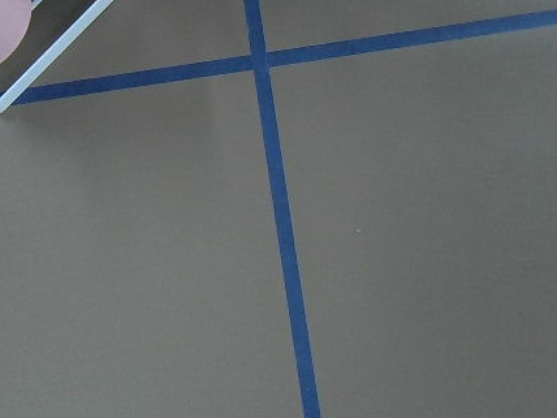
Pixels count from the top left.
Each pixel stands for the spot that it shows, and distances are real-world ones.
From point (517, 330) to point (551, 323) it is 2.1 centimetres.
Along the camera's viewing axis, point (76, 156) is 37.6 centimetres out.
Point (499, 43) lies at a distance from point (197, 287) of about 24.3 centimetres.
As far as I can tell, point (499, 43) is 38.3 centimetres from the camera.
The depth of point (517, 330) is 37.8 centimetres.
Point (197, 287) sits 37.6 centimetres from the camera.
